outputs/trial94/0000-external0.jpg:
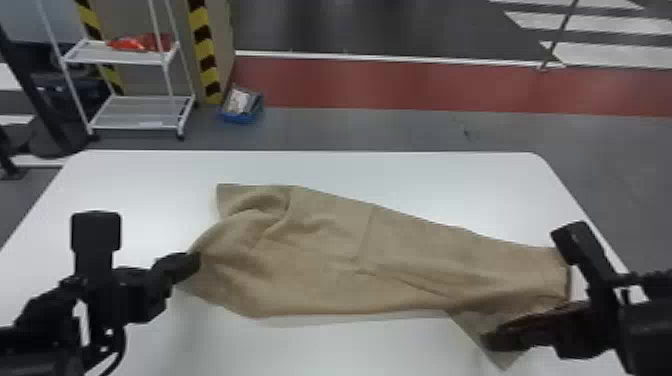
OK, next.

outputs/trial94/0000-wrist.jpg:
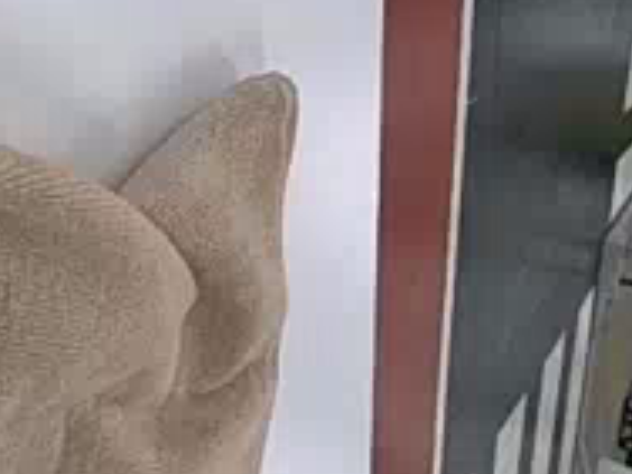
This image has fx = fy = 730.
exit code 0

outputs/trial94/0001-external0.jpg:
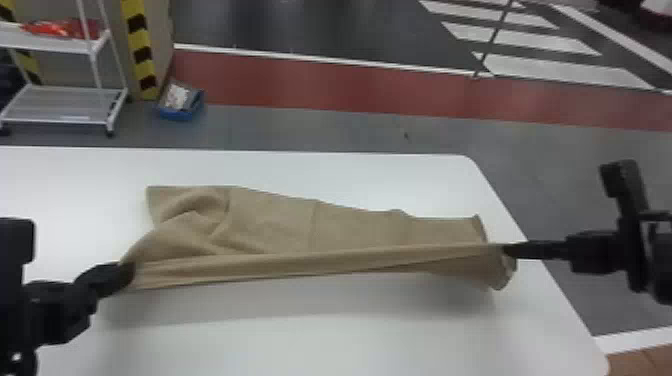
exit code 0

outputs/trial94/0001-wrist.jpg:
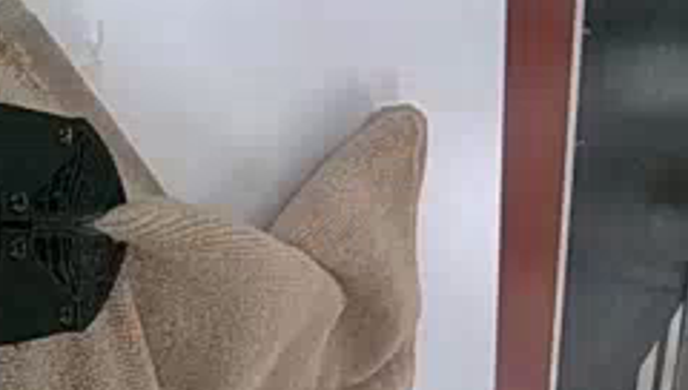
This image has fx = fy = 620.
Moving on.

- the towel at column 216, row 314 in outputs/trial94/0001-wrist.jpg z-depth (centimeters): 26
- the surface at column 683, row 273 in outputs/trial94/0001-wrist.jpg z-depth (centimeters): 577
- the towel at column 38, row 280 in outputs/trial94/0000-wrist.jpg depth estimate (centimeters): 25
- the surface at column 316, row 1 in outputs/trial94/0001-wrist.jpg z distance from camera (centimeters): 31
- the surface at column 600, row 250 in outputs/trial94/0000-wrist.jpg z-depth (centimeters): 634
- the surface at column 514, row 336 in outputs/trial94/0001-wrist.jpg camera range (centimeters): 272
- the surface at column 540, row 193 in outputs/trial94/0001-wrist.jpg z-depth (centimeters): 272
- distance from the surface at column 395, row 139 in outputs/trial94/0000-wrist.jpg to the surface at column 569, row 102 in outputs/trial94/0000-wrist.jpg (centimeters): 249
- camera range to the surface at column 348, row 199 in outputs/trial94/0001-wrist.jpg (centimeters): 32
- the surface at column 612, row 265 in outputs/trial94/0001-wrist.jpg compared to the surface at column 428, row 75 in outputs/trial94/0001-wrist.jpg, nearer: surface at column 428, row 75 in outputs/trial94/0001-wrist.jpg
